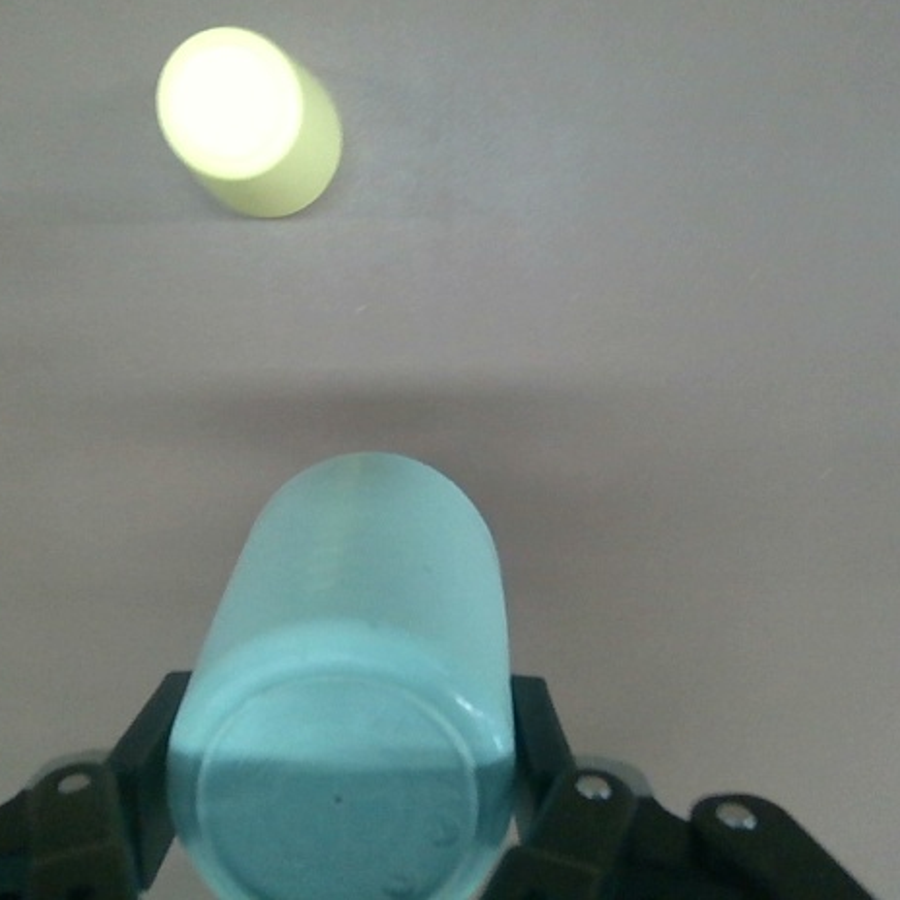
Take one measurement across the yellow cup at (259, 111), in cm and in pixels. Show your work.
Real size ≈ 6.0 cm
Endpoints: (196, 175), (303, 68)
Apparent size = √((303 − 196)² + (175 − 68)²) = 151 px
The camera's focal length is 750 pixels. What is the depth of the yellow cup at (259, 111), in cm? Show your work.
Distance = focal length × real size ÷ apparent size = 750 × 6.0 ÷ 151 = 29.8 cm
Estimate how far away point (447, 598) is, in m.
0.133
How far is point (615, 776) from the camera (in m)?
0.113
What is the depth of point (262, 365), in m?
0.396
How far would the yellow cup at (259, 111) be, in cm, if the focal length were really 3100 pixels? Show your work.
Distance = focal length × real size ÷ apparent size = 3100 × 6.0 ÷ 151 = 123.2 cm
